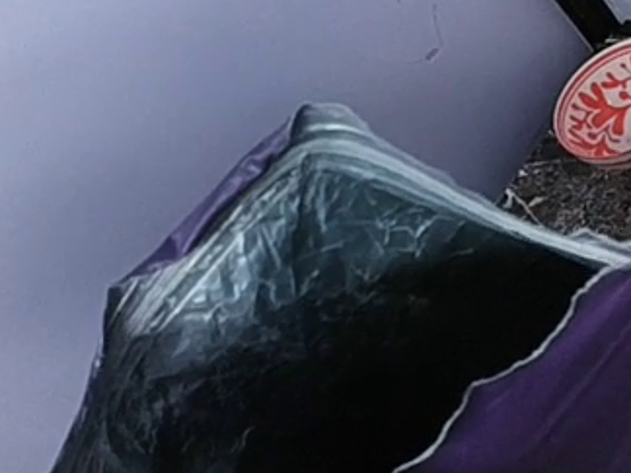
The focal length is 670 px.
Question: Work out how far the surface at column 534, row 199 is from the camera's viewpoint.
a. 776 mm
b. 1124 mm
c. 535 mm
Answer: c. 535 mm

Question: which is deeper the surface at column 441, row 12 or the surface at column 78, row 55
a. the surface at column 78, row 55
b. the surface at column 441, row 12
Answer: b. the surface at column 441, row 12

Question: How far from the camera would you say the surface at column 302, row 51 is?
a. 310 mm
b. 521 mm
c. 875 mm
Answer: b. 521 mm

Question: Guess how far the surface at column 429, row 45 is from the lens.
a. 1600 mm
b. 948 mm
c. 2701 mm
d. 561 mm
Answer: d. 561 mm

